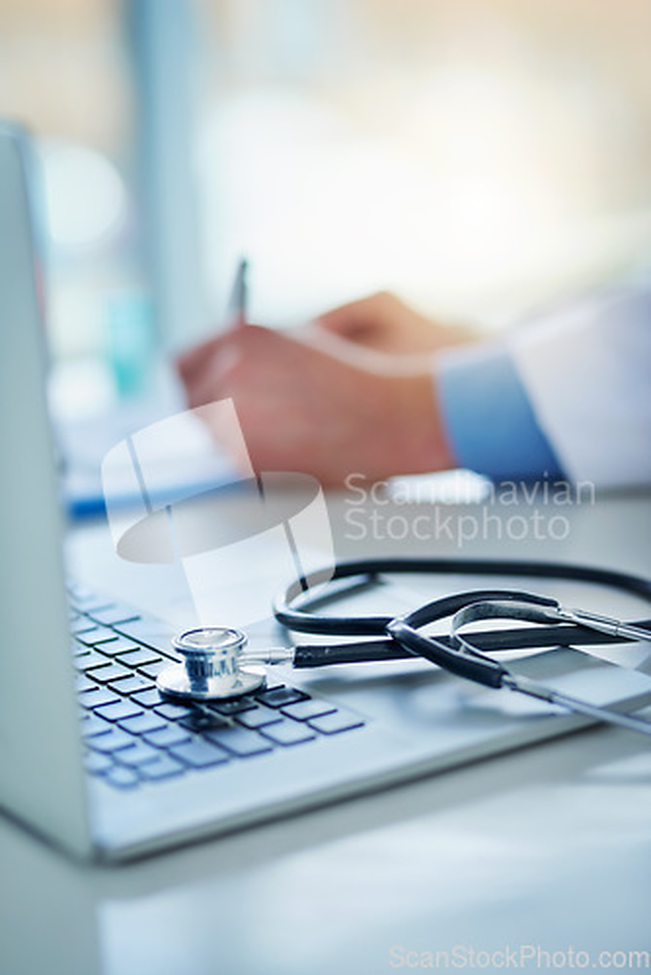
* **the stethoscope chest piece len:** 4.3 cm
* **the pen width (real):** 1.0 cm
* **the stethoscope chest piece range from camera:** 70.0 cm
